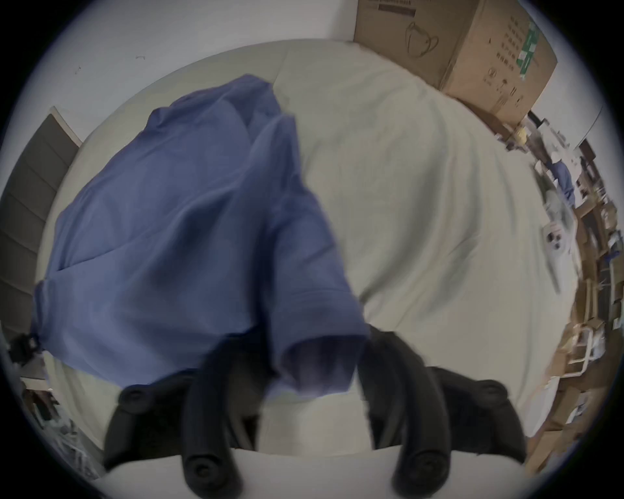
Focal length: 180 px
Depth estimate for the spot at pixel 400,231, please.
A: 12.7 cm
B: 8.3 cm
A

If I'm looking through this camera, how far away is the spot at pixel 286,184?
A: 14.9 cm
B: 26.6 cm
A

Depth reading at the spot at pixel 270,164?
A: 8.0 cm
B: 4.2 cm
C: 28.2 cm
D: 15.0 cm
D

what is distance of the spot at pixel 456,338 to the camera
A: 10.2 cm
B: 15.0 cm
C: 4.7 cm
D: 6.9 cm
A

What's nearer the camera in this picture, the spot at pixel 296,90 or the spot at pixel 384,313?
A: the spot at pixel 384,313
B: the spot at pixel 296,90
A

How far does the spot at pixel 425,315 lie from the point of view of this shot?
A: 5.7 cm
B: 10.8 cm
B

